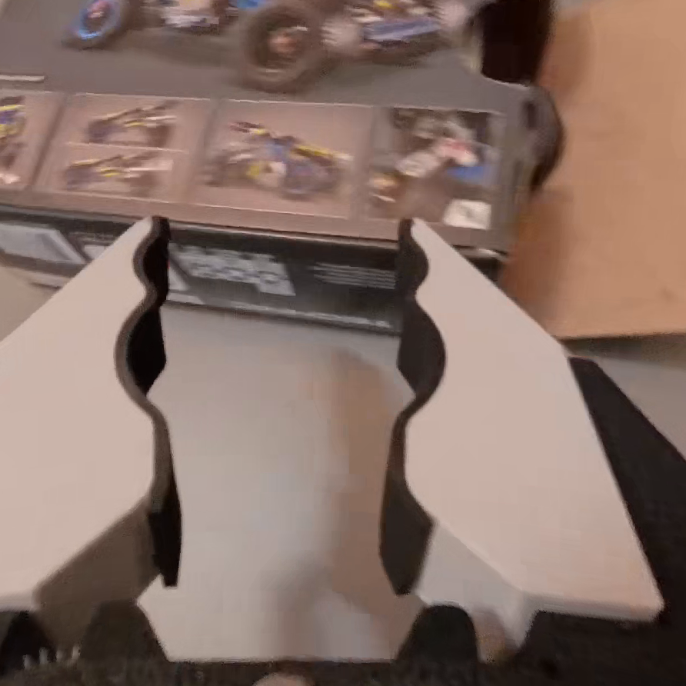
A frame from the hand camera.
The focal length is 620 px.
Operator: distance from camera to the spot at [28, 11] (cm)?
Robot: approximately 21 centimetres
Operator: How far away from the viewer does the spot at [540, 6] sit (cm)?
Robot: approximately 19 centimetres
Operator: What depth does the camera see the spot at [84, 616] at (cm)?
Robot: approximately 7 centimetres
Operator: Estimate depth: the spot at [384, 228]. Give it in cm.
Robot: approximately 16 centimetres
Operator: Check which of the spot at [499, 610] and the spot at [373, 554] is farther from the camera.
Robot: the spot at [373, 554]
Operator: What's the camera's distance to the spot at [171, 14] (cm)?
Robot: approximately 20 centimetres
